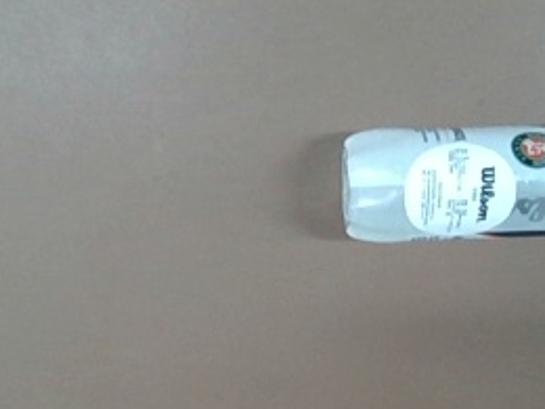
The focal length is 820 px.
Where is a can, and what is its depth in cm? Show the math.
Location: (424, 183)
Endpoints: (515, 127), (517, 236)
Size in pixels = √((517 − 515)² + (236 − 127)²) = 109 px
Real size ≈ 6.9 cm
Depth = focal length × real size / size in pixels = 820 × 6.9 / 109 = 51.9 cm
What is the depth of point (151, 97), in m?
0.57
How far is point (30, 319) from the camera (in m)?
0.61
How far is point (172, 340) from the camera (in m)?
0.61
